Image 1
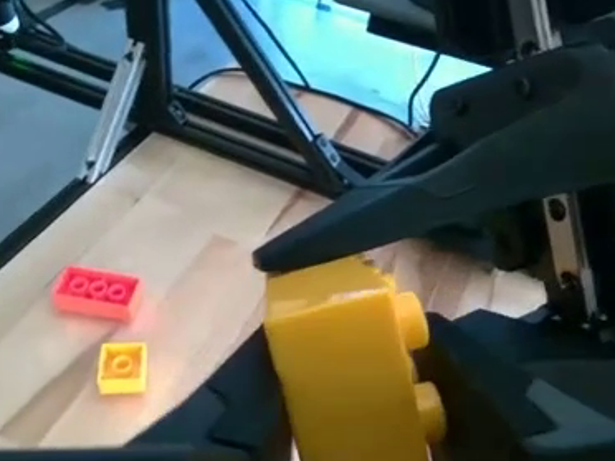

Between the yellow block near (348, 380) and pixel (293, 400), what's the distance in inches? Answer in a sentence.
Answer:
They're about 0.4 inches apart.
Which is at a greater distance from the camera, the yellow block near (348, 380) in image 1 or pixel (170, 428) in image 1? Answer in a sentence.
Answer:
The yellow block near (348, 380) in image 1 is further.
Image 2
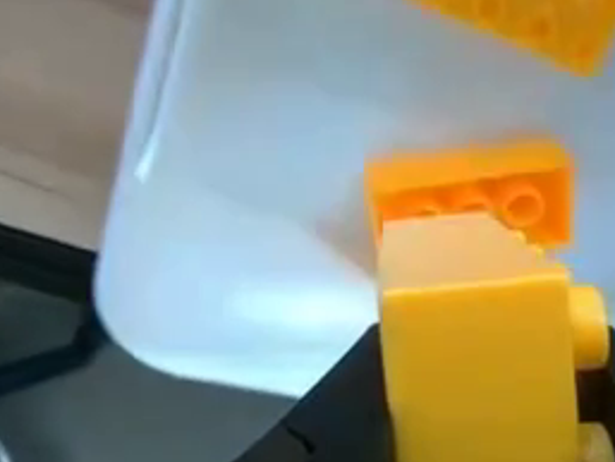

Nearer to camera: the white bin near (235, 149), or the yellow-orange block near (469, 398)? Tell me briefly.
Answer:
Should be the yellow-orange block.
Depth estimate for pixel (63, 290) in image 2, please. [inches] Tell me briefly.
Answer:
About 11.2 inches.
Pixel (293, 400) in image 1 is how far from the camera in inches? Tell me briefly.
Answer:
Around 3.3 inches.
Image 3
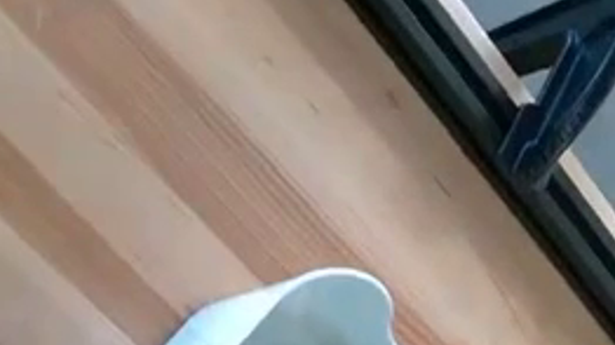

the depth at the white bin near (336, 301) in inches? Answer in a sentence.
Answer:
The camera is 8.0 inches from the white bin near (336, 301).
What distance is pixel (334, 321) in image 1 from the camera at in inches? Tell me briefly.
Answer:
3.2 inches.
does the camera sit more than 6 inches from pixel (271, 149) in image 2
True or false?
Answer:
true
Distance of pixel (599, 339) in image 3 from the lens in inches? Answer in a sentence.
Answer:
Pixel (599, 339) in image 3 sits about 12.8 inches away.
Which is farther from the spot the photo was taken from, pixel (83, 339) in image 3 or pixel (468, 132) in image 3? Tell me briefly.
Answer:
Farther: pixel (468, 132) in image 3
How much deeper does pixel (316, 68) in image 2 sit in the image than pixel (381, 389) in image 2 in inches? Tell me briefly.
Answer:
About 6.4 inches further away.
